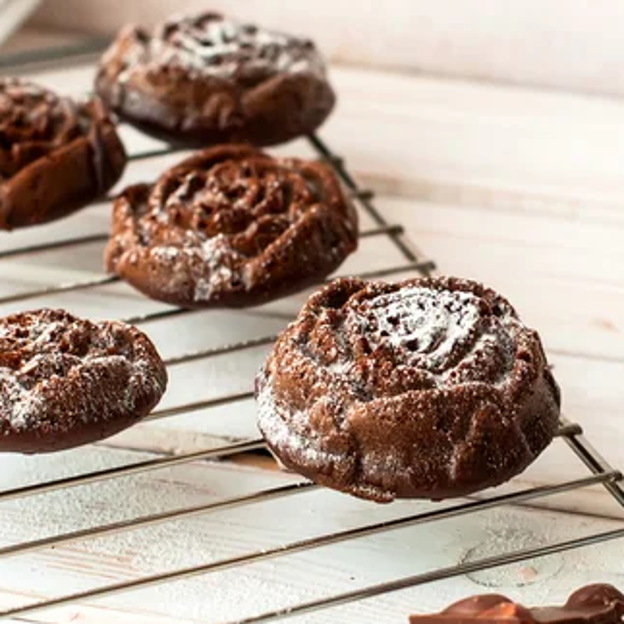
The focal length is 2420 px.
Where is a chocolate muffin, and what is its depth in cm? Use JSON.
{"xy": [406, 391], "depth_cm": 59.4}
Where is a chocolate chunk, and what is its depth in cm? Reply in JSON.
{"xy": [520, 619], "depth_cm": 54.2}
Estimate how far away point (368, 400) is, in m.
0.59
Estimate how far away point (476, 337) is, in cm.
61.3
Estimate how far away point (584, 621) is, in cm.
55.6
